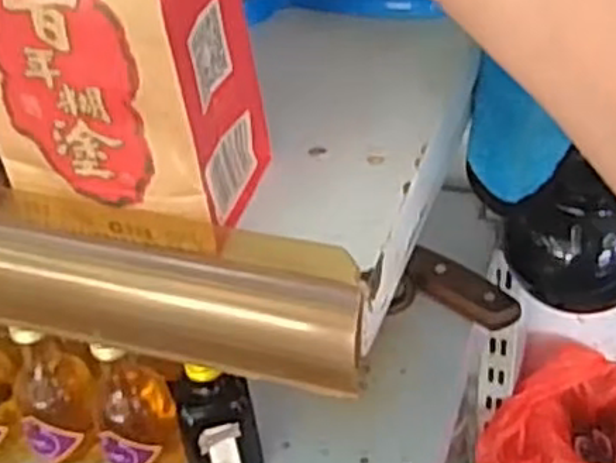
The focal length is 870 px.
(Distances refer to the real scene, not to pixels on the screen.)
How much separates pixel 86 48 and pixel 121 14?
1.7 centimetres

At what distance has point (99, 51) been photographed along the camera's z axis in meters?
0.225

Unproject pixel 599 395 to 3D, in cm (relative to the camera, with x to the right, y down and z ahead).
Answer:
(26.4, 14.9, 76.0)

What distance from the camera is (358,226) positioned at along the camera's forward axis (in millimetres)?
272

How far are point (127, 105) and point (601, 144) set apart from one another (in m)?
0.137

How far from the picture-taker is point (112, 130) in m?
0.244

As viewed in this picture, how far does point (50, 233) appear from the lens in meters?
0.287

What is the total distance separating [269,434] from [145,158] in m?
0.276

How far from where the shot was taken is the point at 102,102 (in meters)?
0.237

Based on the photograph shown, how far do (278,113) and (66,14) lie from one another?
0.368ft

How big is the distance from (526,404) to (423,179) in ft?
1.596

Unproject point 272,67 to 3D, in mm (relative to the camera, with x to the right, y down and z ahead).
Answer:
(-13, -64, 344)

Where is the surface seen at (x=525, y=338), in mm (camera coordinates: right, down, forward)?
(198, 97, 772)

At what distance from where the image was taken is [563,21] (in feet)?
0.822

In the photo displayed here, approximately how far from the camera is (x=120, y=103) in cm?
23.6

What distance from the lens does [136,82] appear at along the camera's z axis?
0.753ft

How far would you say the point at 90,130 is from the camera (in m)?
0.246
